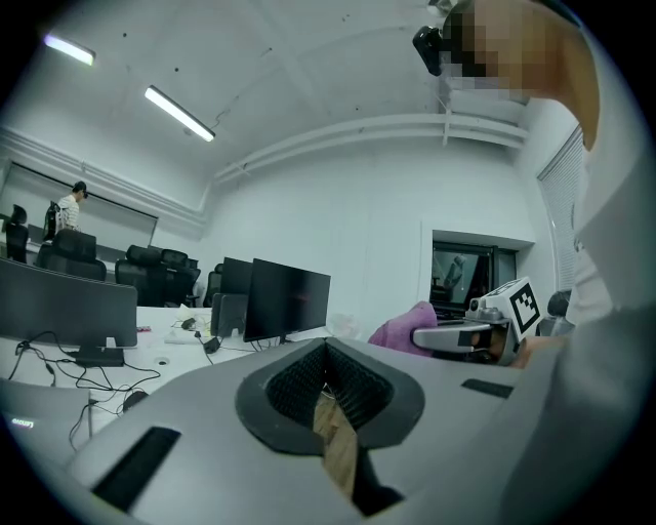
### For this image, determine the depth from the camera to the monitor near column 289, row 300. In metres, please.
0.80

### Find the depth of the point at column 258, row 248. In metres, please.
2.22

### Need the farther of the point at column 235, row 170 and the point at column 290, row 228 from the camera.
point at column 235, row 170

